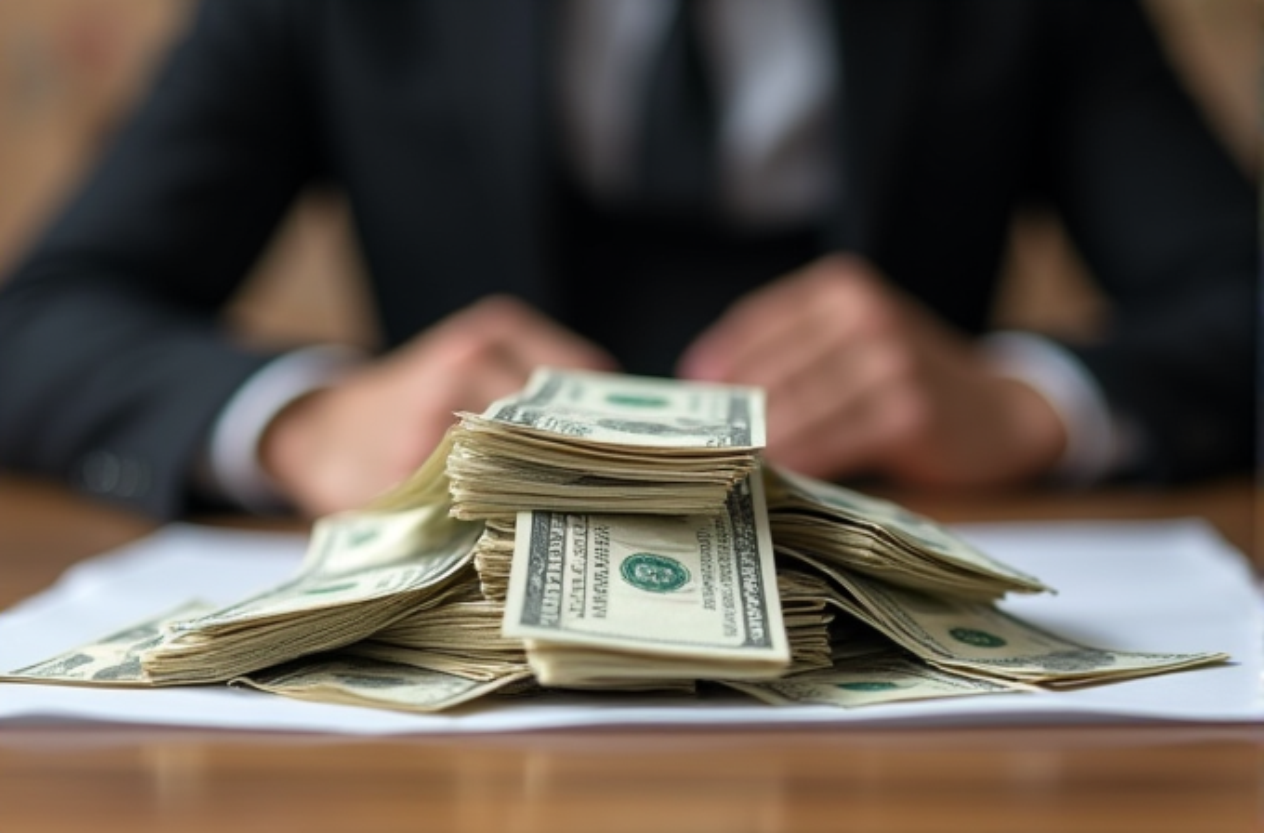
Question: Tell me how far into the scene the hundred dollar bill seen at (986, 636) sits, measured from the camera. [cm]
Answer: 67.4 cm

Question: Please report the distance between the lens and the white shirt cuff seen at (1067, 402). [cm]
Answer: 104.7 cm

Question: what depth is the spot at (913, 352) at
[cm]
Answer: 101.2 cm

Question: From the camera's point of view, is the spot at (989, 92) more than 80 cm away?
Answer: yes

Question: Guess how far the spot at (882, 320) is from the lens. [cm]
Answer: 101.6 cm

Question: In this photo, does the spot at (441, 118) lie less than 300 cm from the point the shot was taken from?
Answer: yes

